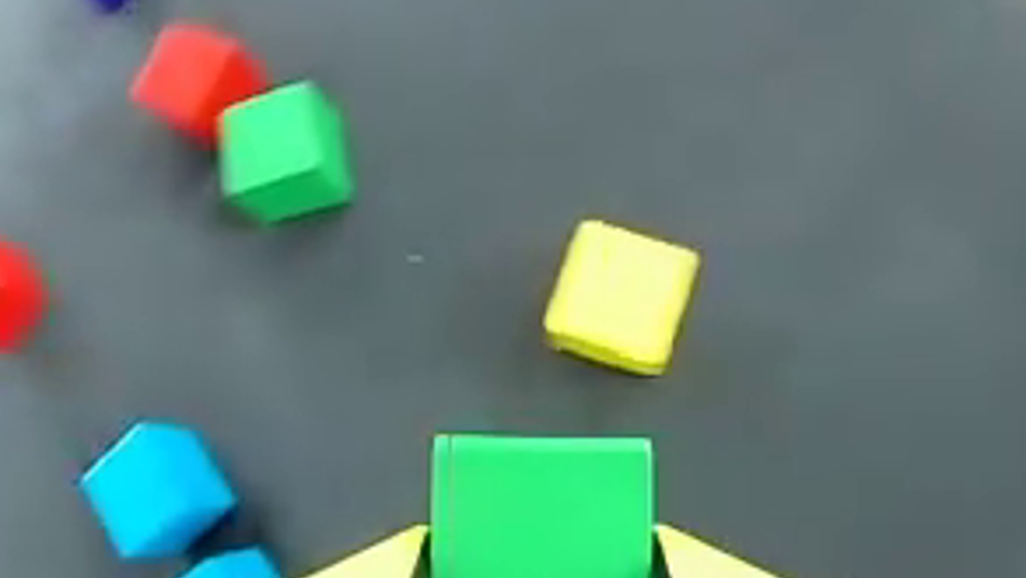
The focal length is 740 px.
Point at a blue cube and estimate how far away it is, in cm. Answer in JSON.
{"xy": [159, 488], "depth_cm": 18.4}
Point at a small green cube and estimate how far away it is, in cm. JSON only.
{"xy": [281, 145], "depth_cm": 20.7}
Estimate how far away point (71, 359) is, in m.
0.229
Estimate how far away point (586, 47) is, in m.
0.238
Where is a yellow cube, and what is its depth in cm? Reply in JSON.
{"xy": [625, 285], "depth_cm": 18.5}
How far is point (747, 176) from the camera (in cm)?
22.1
